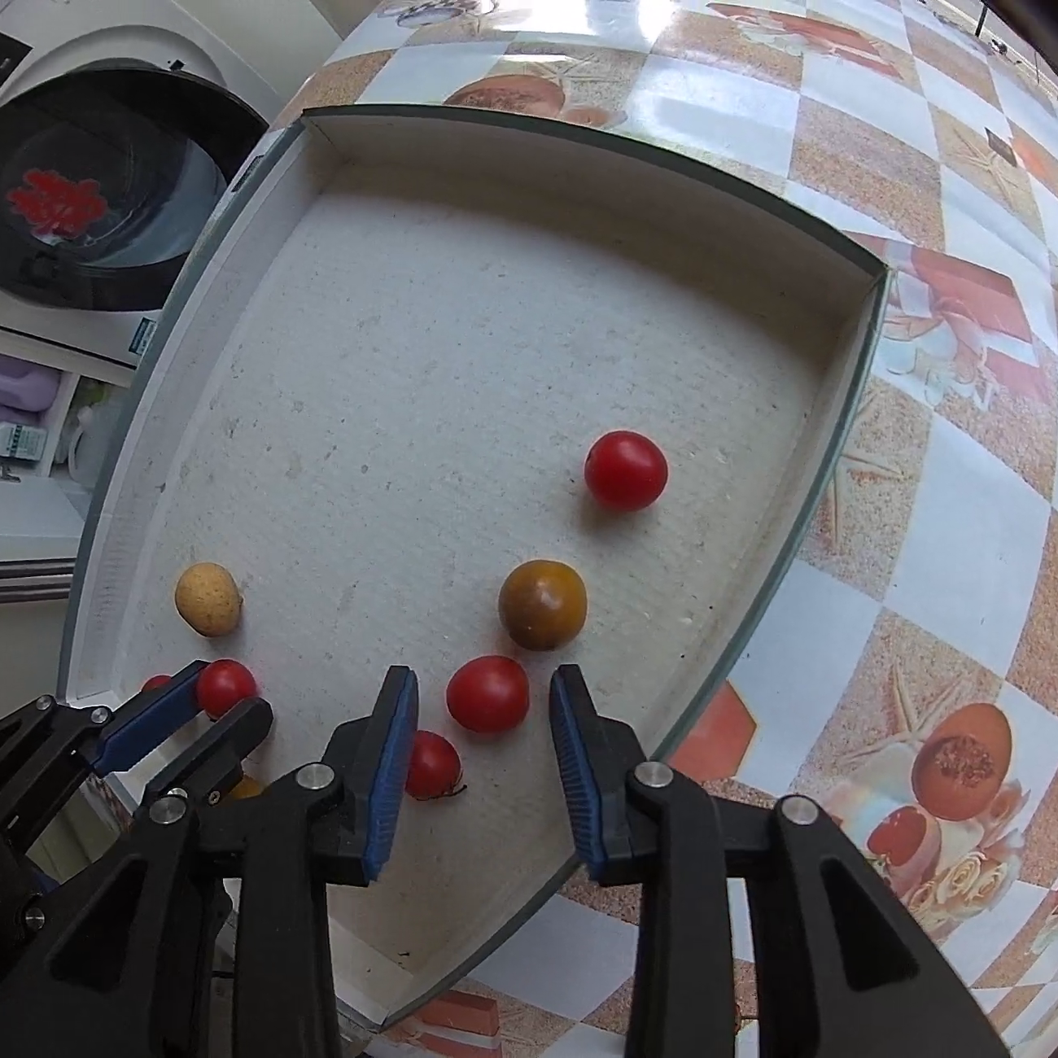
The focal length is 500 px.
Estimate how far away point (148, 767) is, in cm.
17.9
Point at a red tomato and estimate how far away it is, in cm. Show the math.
Location: (487, 692)
Edges: (445, 695), (529, 695)
Apparent span = 529 - 445 = 84 px
Actual span ≈ 2.2 cm
Distance from the camera = focal length · actual span / apparent span = 500 · 2.2 / 84 = 13.1 cm
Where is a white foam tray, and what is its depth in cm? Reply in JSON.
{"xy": [494, 269], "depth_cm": 14.0}
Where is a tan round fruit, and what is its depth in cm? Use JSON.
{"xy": [207, 599], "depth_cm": 14.8}
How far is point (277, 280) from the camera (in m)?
0.168
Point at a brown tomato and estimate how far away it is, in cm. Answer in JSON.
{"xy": [543, 603], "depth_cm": 11.6}
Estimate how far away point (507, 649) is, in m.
0.138
